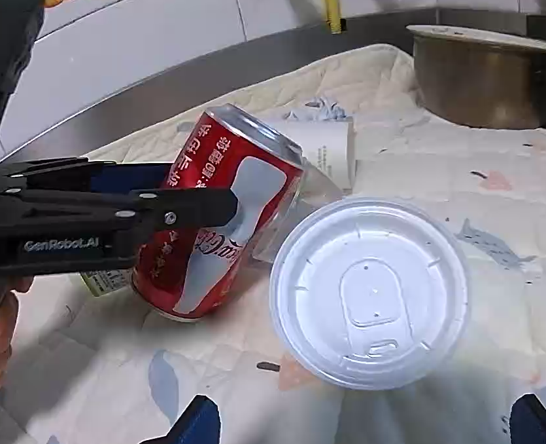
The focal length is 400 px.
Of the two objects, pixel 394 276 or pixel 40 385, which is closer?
pixel 394 276

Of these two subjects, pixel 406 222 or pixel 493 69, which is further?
pixel 493 69

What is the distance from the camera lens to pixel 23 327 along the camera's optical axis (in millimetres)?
298

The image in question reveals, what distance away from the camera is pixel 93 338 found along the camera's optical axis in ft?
0.845

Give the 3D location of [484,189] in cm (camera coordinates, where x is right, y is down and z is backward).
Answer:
(15.7, -2.9, -27.3)

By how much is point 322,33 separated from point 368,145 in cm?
21.3

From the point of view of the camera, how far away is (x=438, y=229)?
0.637ft

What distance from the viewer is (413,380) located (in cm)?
16.1

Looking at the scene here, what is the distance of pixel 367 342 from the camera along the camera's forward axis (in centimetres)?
18.4

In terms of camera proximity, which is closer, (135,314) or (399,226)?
(399,226)

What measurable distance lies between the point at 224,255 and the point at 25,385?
0.188m

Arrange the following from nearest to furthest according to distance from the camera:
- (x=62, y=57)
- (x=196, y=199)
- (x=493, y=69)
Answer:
(x=196, y=199)
(x=493, y=69)
(x=62, y=57)

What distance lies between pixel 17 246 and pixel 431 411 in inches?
6.83

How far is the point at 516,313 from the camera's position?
0.569 feet

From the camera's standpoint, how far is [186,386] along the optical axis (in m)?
0.199

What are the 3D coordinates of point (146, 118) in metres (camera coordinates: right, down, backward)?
(-0.154, -0.126, -0.455)

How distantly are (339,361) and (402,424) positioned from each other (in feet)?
0.147

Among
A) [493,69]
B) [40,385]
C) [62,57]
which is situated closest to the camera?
[40,385]

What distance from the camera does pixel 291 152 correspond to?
21.1 centimetres

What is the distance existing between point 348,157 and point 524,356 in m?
0.194

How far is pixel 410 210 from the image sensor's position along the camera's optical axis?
204mm

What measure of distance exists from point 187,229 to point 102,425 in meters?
0.119

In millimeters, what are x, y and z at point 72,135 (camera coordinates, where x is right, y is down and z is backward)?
(-239, -108, -427)
